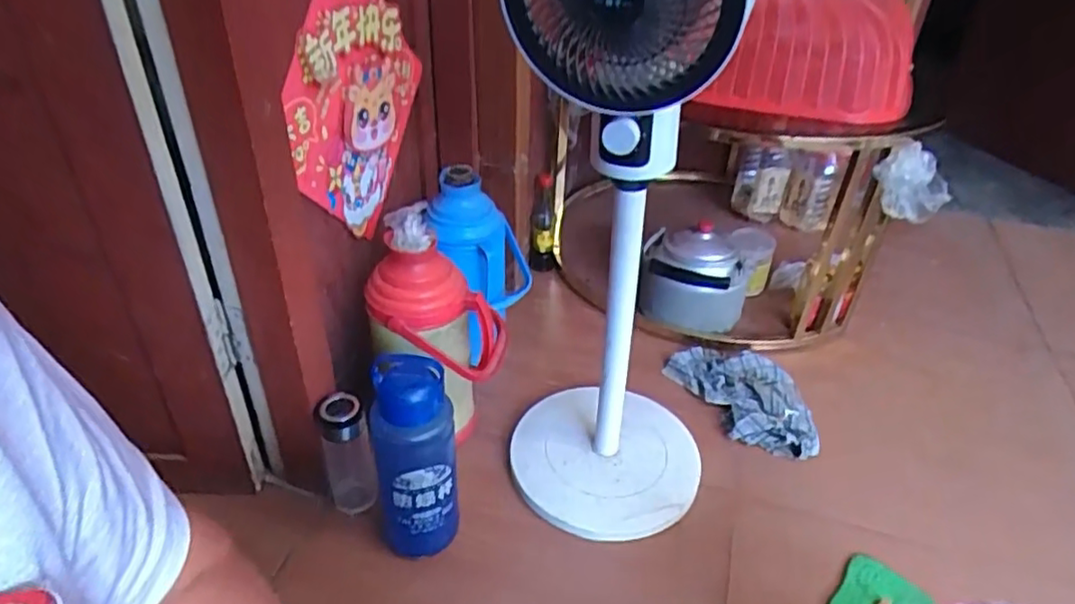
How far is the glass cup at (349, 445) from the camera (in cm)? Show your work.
Opposite edges: (334, 391), (360, 513)
Physical span ≈ 17.9 cm
Span in pixels = sqrt((360 - 334)^2 + (513 - 391)^2) = 125 px
Focal length ≈ 670 px
Distance = focal length * physical span / span in pixels = 670 * 17.9 / 125 = 95.9 cm
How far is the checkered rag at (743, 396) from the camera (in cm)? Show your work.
Opposite edges: (697, 346), (812, 457)
Physical span ≈ 28.8 cm
Span in pixels = sqrt((812 - 697)^2 + (457 - 346)^2) = 160 px
Distance = focal length * physical span / span in pixels = 670 * 28.8 / 160 = 120.6 cm
